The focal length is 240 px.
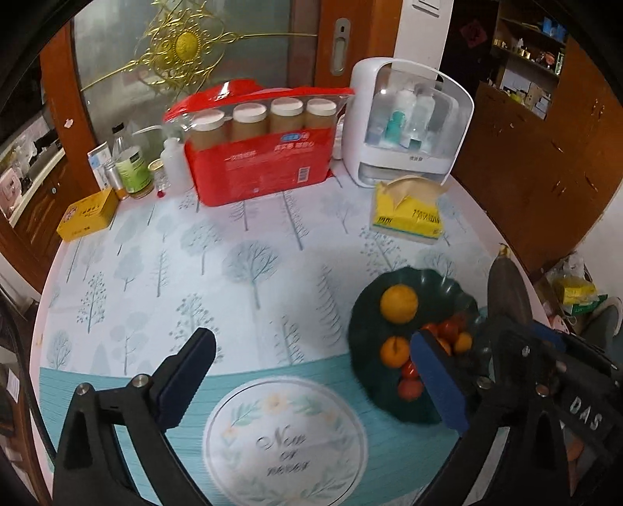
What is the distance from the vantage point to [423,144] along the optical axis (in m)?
0.413

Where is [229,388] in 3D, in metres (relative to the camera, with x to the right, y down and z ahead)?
(-0.101, 0.156, 0.258)

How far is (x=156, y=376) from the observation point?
68mm

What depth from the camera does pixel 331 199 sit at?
47.0cm

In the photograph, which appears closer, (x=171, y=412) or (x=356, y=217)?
(x=171, y=412)

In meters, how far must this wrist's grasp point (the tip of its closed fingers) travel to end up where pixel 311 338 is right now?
0.187

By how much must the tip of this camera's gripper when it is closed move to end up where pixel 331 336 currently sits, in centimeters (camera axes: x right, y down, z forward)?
(2.9, 6.2, 17.9)

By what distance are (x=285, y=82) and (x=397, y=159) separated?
340 millimetres

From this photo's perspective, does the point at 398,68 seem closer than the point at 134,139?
Yes

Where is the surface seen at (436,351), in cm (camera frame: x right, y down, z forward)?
(5.1, 3.5, 8.3)

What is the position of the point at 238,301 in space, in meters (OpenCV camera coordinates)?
(-0.102, 0.054, 0.330)

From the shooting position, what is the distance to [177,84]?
36.6 centimetres

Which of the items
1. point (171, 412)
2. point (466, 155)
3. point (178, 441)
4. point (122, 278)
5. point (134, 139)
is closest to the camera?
point (171, 412)

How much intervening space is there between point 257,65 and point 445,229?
0.563 m

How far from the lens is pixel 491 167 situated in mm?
1375

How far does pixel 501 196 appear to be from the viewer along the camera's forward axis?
1352mm

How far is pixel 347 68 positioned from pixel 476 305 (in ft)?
1.873

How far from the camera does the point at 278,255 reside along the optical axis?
38.2 cm

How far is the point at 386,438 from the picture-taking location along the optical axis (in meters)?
0.229

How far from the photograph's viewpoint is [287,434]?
9.09 inches

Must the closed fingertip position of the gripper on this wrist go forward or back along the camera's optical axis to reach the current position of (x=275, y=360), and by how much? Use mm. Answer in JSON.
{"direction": "forward", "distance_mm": 155}

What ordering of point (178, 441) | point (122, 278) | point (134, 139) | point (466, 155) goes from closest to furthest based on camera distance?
point (178, 441) < point (122, 278) < point (134, 139) < point (466, 155)

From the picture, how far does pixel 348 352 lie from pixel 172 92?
0.638m

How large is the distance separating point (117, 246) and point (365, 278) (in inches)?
18.83

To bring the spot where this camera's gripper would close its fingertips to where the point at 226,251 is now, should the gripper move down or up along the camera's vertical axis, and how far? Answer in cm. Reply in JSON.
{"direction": "up", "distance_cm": 5.5}

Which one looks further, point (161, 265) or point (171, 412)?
point (161, 265)

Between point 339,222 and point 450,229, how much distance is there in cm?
24.9
